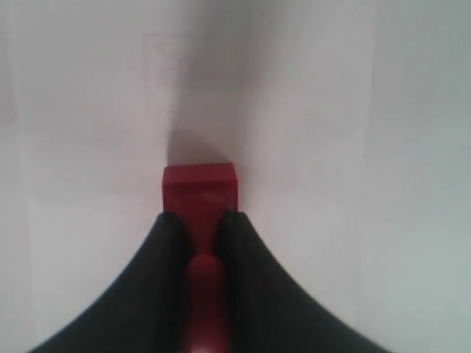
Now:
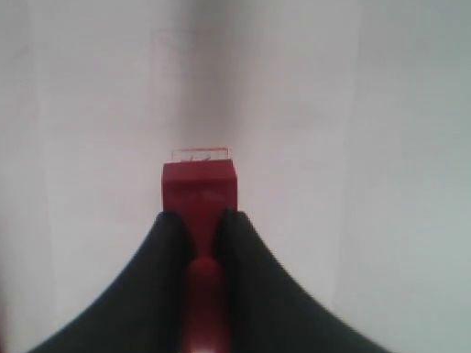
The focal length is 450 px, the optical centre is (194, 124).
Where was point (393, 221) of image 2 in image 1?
[395, 270]
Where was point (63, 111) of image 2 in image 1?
out of view
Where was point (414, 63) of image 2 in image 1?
[434, 80]
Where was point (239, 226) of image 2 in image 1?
on the gripper
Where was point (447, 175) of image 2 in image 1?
[462, 218]
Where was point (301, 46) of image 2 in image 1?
[298, 49]
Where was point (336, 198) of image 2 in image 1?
[329, 239]
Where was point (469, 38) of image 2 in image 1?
out of view
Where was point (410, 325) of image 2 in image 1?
out of view
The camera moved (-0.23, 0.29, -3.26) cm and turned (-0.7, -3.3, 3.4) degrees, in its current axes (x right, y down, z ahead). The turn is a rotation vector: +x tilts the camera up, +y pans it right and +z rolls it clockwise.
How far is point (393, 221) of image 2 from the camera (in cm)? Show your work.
In image 1: (395, 270)
Lens distortion: small
Corrected for the turn = (395, 270) rotated by (0.7, 3.3, -3.4) degrees = (435, 255)
Disparity in x = 435 - 393 = 42 px
Pixels from centre = 435 - 194 = 241 px
Depth = (focal length × move right - pixels from centre × move ahead) / disparity = (450 × (-0.23) - 241 × (-3.26)) / 42 = (-103.5 - (-785.66)) / 42 = 682.16 / 42 = 16.2 cm
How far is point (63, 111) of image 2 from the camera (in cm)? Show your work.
In image 1: out of view, so can't triangulate
Estimated depth ≈ 15.6 cm
